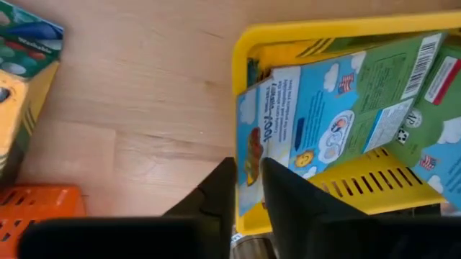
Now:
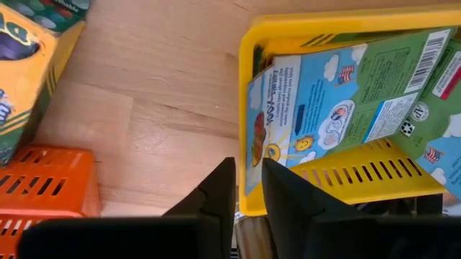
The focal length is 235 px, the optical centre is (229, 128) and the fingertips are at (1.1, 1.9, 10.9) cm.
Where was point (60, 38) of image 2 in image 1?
[30, 83]
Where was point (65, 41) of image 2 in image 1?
[38, 84]
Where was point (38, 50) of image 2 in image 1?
[9, 96]
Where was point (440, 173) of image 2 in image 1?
[437, 180]
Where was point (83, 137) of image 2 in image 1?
[69, 173]
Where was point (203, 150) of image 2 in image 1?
[193, 175]
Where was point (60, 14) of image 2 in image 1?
[31, 58]
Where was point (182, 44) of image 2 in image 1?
[159, 75]
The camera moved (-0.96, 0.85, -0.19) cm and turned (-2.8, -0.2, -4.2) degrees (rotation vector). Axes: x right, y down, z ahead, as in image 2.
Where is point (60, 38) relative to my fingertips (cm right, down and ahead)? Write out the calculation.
In image 1: (30, 83)
Lens distortion: small
With the camera's turn undone = (30, 83) rotated by (2.8, 0.2, 4.2) degrees = (33, 56)
Disparity in x = 33 - 60 = -27 px
Pixels from centre = 33 - 229 = -196 px
Depth = (focal length · move right - pixels from centre · move ahead) / disparity = (235 · (-0.96) - (-196) · (-0.19)) / (-27) = (-225.6 - 37.24) / (-27) = -262.84 / (-27) = 9.7 cm
Right of the camera = (x - centre x) · depth / focal length = (60 - 229) · 9.7 / 235 = -7.0 cm
Down from the camera = (y - centre y) · depth / focal length = (38 - 128) · 9.7 / 235 = -3.7 cm
From the fingertips = (right, down, depth) - fingertips = (-7.0, -3.7, 9.7) - (1.1, 1.9, 10.9) = (-8.1, -5.6, -1.2) cm
Between the fingers? no
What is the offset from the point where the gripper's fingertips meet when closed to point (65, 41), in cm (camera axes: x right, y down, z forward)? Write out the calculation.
In image 1: (38, 84)
Lens distortion: small
With the camera's turn undone = (38, 84) rotated by (2.8, 0.2, 4.2) degrees = (41, 58)
Disparity in x = 41 - 65 = -24 px
Pixels from centre = 41 - 229 = -188 px
Depth = (focal length · move right - pixels from centre · move ahead) / disparity = (235 · (-0.96) - (-188) · (-0.19)) / (-24) = (-225.6 - 35.72) / (-24) = -261.32 / (-24) = 10.9 cm
Right of the camera = (x - centre x) · depth / focal length = (65 - 229) · 10.9 / 235 = -7.6 cm
Down from the camera = (y - centre y) · depth / focal length = (41 - 128) · 10.9 / 235 = -4.0 cm
From the fingertips = (right, down, depth) - fingertips = (-7.6, -4.0, 10.9) - (1.1, 1.9, 10.9) = (-8.7, -5.9, 0.0) cm
Between the fingers? no
